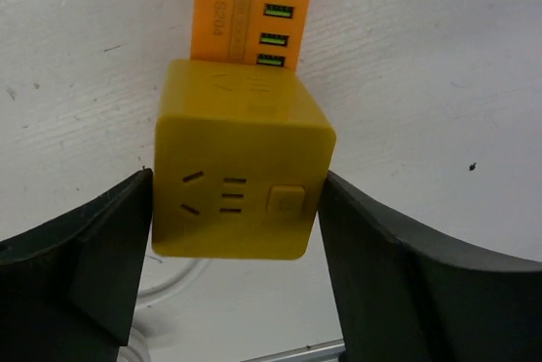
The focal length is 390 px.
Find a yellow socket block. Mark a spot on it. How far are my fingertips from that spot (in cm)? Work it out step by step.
Where the fingertips would meet: pixel (234, 180), depth ~ 14.9 cm
Yellow socket block: pixel (244, 149), depth ~ 12.8 cm
Ahead = object depth - fingertip depth = 12.8 - 14.9 = -2.1 cm
Right of the fingertips ~ 0.3 cm
Down from the fingertips ~ -1.3 cm
Straight-line distance = sqrt(ahead**2 + right**2 + down**2) = sqrt((-2.1)**2 + 0.3**2 + (-1.3)**2) = 2.5 cm
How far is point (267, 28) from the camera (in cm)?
17.5
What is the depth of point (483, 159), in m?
0.233
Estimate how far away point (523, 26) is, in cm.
19.7
